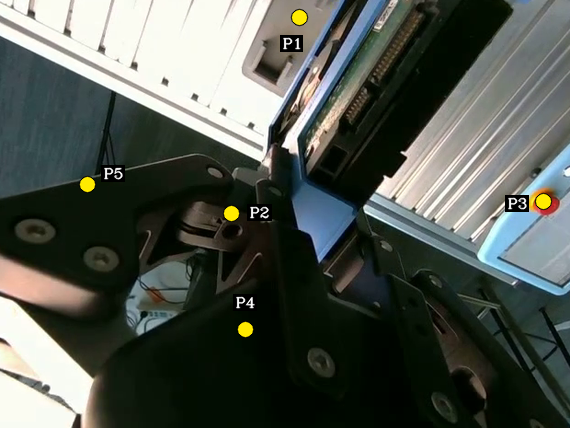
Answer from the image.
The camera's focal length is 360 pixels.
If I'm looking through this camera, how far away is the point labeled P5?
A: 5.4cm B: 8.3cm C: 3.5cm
B

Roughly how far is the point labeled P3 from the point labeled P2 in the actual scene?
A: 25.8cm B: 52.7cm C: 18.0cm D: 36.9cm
B

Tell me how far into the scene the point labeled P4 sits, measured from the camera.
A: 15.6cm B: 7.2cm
B

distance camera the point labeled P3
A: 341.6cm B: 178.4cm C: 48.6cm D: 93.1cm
C

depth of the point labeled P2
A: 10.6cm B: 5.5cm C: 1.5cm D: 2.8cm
A

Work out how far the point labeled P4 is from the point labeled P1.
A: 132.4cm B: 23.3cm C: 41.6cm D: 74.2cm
C

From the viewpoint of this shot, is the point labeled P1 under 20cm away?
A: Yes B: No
B

